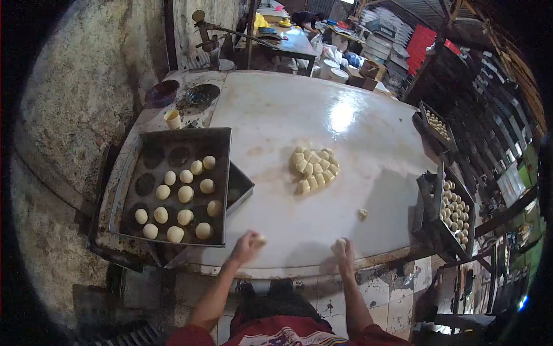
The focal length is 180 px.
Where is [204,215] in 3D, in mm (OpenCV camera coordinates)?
(-233, 118, 495)

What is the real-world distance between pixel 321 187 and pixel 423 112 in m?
1.198

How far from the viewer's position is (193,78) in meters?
0.947

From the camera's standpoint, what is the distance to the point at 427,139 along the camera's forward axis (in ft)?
3.093

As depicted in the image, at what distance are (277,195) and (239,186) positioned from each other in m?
0.140

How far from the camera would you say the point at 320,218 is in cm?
61.4

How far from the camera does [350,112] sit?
3.253ft

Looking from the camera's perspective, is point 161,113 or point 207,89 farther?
point 207,89

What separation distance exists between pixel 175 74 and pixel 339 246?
1403 mm

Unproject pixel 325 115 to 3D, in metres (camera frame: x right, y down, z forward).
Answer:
(0.250, -0.341, 0.928)

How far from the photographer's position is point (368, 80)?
7.977 ft

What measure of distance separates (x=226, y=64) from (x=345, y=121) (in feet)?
3.502

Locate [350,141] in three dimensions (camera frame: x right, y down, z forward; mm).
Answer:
(368, -188, 878)

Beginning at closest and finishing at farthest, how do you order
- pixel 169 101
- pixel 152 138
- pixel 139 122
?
pixel 152 138 < pixel 139 122 < pixel 169 101

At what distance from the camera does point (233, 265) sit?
439 millimetres

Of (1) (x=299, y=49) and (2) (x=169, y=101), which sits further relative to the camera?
(1) (x=299, y=49)

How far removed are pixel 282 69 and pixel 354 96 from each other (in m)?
1.503

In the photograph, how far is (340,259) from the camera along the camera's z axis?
0.485m

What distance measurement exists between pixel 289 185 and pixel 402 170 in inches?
25.95

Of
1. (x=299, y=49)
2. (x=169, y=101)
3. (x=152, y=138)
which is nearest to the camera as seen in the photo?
(x=152, y=138)

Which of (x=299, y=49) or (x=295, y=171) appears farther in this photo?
(x=299, y=49)

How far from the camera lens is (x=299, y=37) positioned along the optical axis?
2147mm

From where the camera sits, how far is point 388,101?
3.890ft
